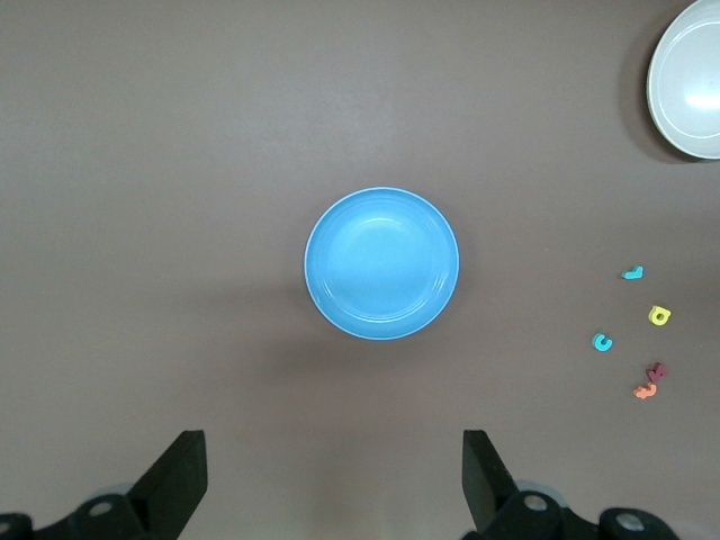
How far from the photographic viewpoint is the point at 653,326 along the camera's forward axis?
24.41 inches

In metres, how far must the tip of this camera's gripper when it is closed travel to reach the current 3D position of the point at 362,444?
0.498

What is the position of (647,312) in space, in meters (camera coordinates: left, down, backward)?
(-0.404, 0.053, -0.615)

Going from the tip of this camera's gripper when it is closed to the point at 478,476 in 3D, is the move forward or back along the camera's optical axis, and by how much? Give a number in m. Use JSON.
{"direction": "back", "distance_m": 0.036}

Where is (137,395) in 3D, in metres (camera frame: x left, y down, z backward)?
(0.310, 0.165, -0.594)

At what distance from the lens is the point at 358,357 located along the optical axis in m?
0.602

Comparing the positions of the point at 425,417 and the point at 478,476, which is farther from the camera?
the point at 425,417

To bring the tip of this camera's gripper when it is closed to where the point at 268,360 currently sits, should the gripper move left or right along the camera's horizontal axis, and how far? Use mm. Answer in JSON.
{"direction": "left", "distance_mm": 120}

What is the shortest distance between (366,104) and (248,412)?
0.442 meters

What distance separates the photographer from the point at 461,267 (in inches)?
23.11

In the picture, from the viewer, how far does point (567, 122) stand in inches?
22.01

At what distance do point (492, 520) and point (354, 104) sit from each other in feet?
1.686

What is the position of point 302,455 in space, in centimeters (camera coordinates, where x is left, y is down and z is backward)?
(8.8, 25.9, -62.5)

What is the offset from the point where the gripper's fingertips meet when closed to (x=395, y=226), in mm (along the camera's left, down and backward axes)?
(-52, -125, -402)

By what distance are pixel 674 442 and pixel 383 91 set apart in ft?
2.197

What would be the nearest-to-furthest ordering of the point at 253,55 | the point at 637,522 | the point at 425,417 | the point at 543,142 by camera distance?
1. the point at 637,522
2. the point at 253,55
3. the point at 543,142
4. the point at 425,417

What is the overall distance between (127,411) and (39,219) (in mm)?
275

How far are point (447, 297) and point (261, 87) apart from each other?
350 millimetres

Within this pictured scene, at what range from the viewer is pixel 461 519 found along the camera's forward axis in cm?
66.0

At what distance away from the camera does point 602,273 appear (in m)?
0.600

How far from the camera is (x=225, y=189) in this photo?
0.550 meters

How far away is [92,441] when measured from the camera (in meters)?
0.603

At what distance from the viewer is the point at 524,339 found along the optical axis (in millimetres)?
611

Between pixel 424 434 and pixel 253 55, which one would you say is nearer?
pixel 253 55

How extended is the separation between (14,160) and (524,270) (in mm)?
664

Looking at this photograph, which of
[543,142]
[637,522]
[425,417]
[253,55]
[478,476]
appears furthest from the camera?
[425,417]

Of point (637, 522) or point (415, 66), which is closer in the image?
point (637, 522)
